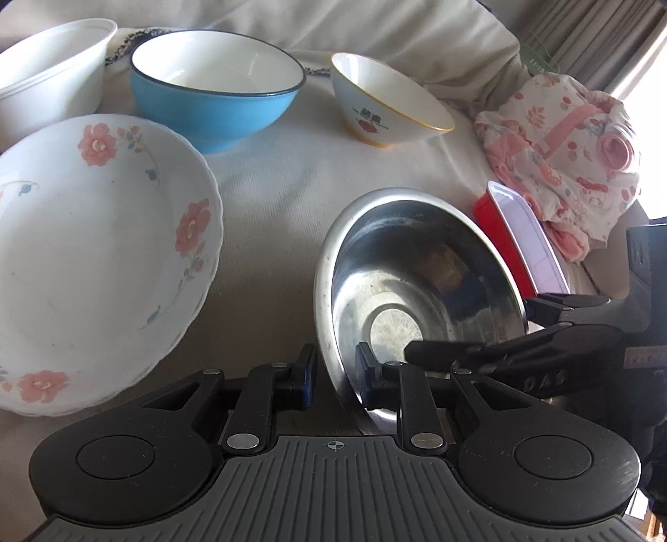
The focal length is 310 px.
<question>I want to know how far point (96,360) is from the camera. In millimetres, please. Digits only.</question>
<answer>112</answer>
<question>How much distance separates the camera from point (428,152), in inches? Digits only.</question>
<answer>14</answer>
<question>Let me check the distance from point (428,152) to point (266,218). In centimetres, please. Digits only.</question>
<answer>26</answer>
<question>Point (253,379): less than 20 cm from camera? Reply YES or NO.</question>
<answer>YES.</answer>
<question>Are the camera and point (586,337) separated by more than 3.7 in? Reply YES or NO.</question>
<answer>YES.</answer>
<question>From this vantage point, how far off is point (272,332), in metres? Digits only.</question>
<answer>0.17</answer>
